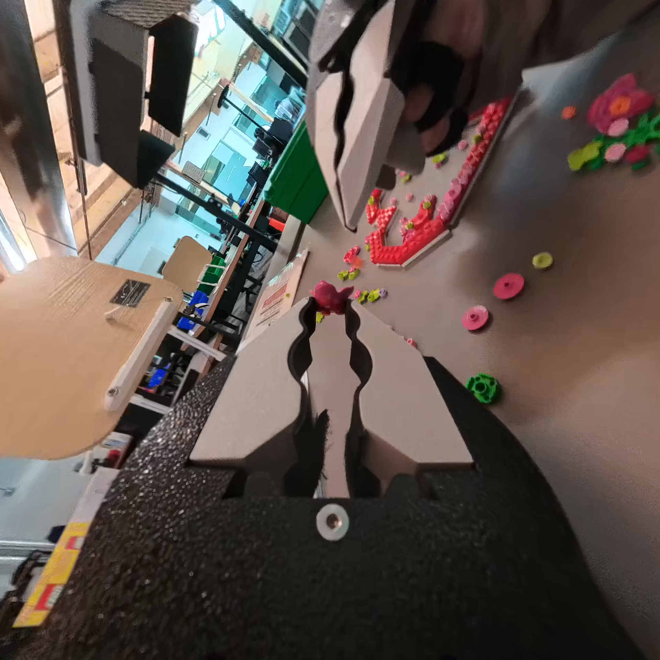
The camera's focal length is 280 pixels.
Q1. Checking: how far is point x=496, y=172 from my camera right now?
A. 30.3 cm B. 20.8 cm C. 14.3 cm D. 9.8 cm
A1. B.

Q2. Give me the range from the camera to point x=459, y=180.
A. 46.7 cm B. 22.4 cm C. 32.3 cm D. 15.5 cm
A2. B.

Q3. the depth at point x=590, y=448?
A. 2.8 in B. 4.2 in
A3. B.

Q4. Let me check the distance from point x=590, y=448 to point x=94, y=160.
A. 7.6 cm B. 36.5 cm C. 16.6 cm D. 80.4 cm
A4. D.

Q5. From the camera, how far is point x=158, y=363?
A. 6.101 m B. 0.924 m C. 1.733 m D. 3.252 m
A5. D.

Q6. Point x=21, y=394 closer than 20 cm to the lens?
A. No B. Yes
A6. A.

